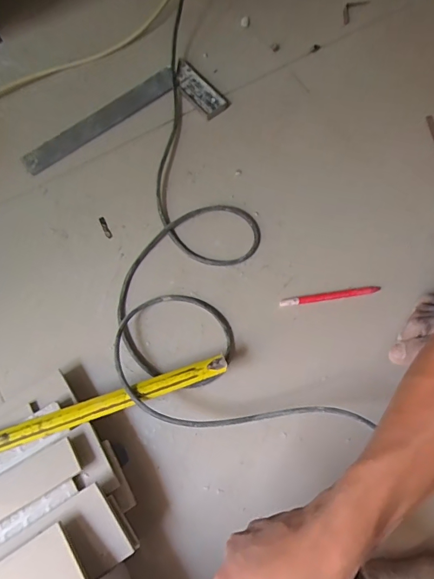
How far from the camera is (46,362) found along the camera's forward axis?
0.512 meters

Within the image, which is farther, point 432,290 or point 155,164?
point 155,164

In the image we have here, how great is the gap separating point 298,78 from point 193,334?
453 mm

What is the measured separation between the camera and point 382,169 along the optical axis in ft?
2.021

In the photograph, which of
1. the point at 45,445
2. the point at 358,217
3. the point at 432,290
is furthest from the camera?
the point at 358,217

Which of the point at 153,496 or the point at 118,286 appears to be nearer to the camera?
the point at 153,496

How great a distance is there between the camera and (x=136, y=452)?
478 millimetres

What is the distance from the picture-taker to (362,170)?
0.620 meters

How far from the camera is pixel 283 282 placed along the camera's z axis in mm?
542

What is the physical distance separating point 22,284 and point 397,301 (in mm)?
493

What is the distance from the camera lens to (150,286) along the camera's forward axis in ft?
1.775

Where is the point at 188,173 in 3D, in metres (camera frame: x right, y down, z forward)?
(-0.042, -0.170, 0.596)

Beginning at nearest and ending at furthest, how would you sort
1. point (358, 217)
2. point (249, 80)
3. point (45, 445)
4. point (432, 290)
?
1. point (45, 445)
2. point (432, 290)
3. point (358, 217)
4. point (249, 80)

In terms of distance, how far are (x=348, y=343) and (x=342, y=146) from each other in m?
0.318

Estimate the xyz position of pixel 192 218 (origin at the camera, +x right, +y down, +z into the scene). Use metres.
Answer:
(-0.035, -0.100, 0.569)

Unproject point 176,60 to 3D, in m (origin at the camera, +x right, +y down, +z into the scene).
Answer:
(-0.065, -0.367, 0.651)

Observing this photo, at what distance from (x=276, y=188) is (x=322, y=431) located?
341 millimetres

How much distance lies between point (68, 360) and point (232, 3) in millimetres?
681

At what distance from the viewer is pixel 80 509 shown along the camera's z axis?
400mm

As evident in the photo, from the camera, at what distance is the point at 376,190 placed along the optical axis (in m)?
0.606

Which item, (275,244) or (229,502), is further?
(275,244)

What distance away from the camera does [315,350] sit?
20.14 inches
